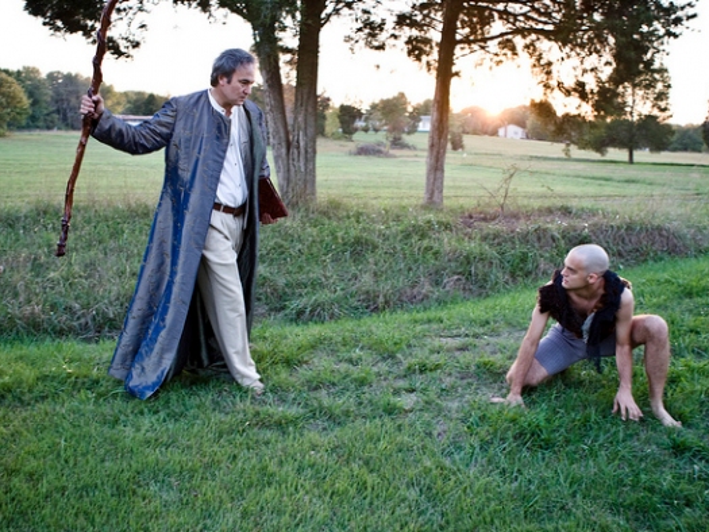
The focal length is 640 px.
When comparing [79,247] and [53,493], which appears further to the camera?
[79,247]

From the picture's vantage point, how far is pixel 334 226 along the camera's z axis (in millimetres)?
9439

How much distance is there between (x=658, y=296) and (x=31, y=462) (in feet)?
21.5

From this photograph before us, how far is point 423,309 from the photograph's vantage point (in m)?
7.68

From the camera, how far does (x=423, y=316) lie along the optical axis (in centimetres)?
681

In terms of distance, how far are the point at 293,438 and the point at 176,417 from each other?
85cm

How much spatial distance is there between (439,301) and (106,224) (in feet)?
16.0

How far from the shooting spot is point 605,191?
79.3ft

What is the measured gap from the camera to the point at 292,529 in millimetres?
2984

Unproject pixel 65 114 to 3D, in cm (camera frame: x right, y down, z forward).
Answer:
(-1050, -552, 2312)

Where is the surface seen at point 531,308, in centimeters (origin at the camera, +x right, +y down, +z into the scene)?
(197, 47, 707)

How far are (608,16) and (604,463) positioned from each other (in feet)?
31.9

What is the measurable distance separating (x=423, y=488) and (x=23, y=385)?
2999 millimetres

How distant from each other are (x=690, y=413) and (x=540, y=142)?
7620 cm

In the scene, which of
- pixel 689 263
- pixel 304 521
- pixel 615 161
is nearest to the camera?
pixel 304 521

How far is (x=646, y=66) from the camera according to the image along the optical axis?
1155 cm

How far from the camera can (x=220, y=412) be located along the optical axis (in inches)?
166

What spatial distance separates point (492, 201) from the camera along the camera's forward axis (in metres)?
13.7

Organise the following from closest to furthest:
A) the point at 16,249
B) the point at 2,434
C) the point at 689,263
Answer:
1. the point at 2,434
2. the point at 16,249
3. the point at 689,263

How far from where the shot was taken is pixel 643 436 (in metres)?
3.91

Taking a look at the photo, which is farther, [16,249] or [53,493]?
[16,249]

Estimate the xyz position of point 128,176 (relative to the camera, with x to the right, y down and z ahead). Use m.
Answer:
(-6.71, -2.67, 18.92)

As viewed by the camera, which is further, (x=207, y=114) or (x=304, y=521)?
(x=207, y=114)
